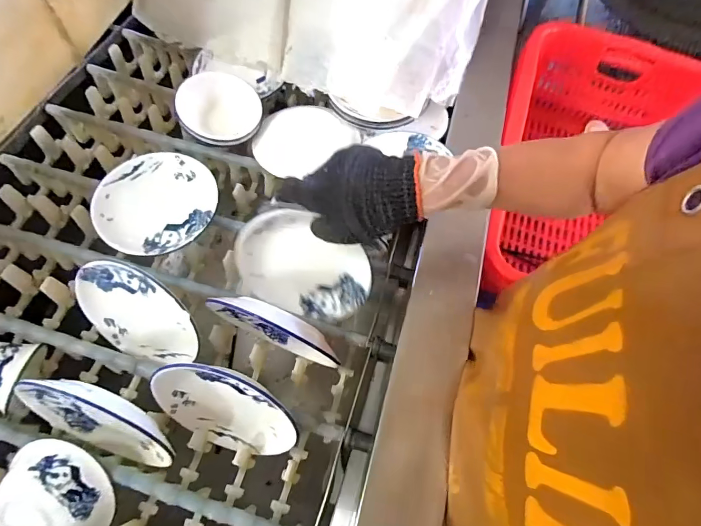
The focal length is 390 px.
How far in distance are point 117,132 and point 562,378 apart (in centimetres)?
65.0

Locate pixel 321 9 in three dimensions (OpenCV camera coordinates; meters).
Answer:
(-0.046, -0.408, 0.623)

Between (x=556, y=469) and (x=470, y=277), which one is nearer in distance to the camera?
(x=556, y=469)

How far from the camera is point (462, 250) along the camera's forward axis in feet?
1.62

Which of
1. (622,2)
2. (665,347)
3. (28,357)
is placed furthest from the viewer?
(622,2)

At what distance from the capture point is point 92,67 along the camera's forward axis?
620mm

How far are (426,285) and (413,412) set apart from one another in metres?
0.15

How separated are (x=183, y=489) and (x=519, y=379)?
1.180 feet

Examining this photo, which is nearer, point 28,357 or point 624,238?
point 624,238

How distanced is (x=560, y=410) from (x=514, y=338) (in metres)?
0.07

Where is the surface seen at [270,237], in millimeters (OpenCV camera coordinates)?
(-88, -29, 428)

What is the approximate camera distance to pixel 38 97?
54.3cm

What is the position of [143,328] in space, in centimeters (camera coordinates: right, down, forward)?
(-23.8, 7.5, 44.7)

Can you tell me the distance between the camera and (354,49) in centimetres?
58.5

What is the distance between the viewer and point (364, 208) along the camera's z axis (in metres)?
0.34

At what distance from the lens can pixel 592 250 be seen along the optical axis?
0.797ft

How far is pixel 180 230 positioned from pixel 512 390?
426mm

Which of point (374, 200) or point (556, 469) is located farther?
point (374, 200)

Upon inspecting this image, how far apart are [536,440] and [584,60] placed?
75.7cm

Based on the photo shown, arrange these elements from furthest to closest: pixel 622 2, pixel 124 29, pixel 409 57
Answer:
pixel 622 2
pixel 124 29
pixel 409 57

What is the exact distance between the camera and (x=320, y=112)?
1.902ft

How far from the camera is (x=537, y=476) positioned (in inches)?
8.18

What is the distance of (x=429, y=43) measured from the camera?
49.3 cm
